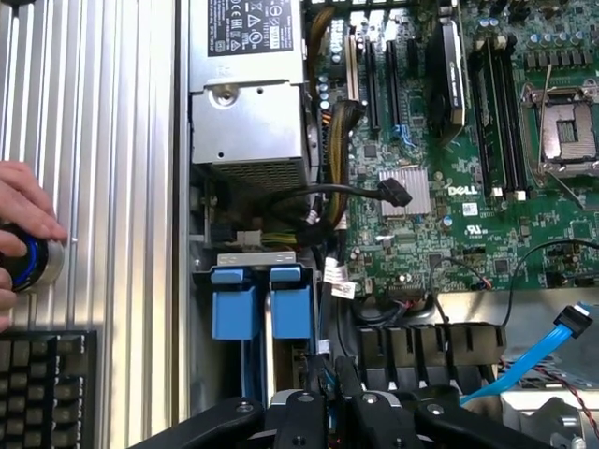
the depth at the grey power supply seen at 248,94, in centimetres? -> 21.2
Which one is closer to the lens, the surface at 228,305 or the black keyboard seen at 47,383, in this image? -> surface at 228,305
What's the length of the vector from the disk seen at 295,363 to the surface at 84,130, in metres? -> 0.358
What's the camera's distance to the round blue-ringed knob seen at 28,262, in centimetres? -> 34.7
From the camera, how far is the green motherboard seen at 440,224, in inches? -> 13.4
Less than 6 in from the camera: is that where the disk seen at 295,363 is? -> no
